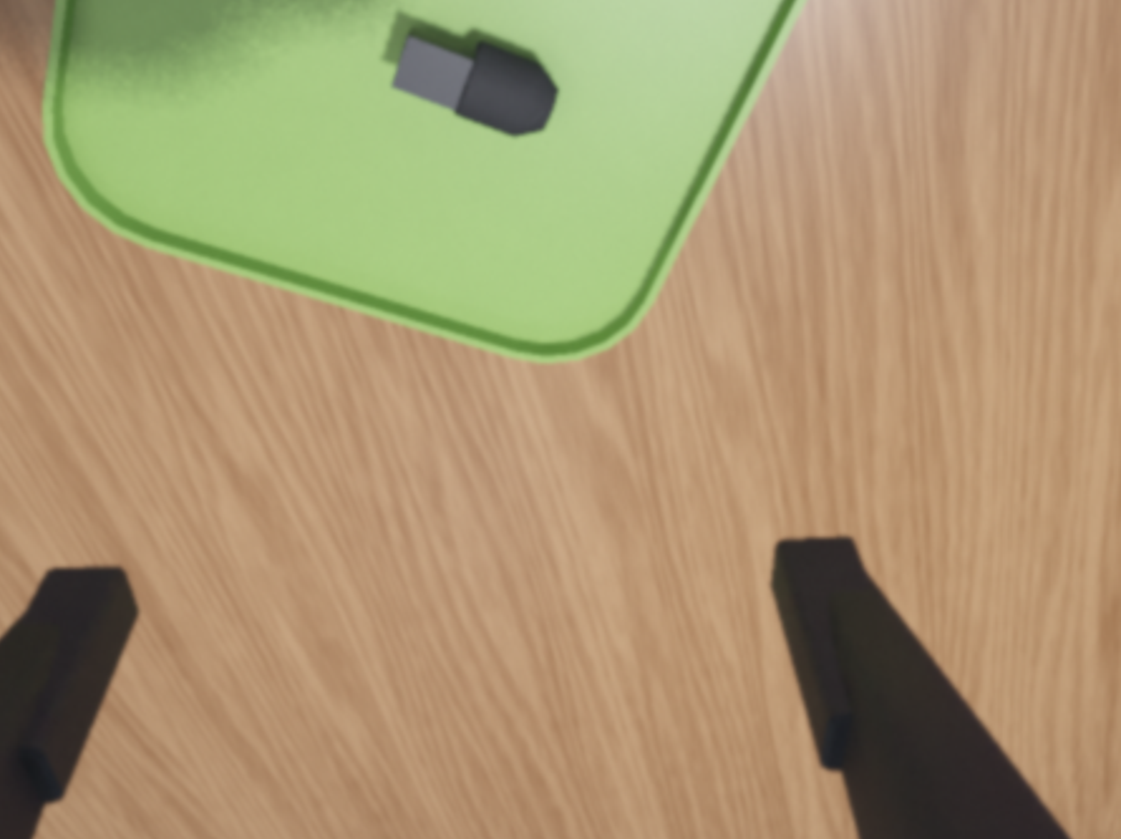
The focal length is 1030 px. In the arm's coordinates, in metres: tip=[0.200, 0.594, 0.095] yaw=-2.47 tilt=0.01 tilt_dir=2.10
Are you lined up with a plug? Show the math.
Plug: at (477, 81)
Spot straight below the gripper: (491, 55)
Offset right in the image ≈ -0.004 m
Offset up in the image ≈ -0.005 m
Image right, in the arm's axes = (cos(yaw), sin(yaw)) = (cos(-2.47), sin(-2.47)) = (-0.783, -0.622)
Image up, in the arm's axes = (-sin(yaw), cos(yaw)) = (0.622, -0.783)
Move = offset right * image right + offset up * image up = -0.004 * (-0.783, -0.622) + (-0.005) * (0.622, -0.783) = (0.000, 0.006) m
Goal = tip + move = (0.200, 0.594) + (0.000, 0.006) = (0.200, 0.600) m
Distance to move = sqrt(0.000^2 + 0.006^2) = 0.006 m
Lined up (within 0.02 m)? 0.006 < 0.02, so yes
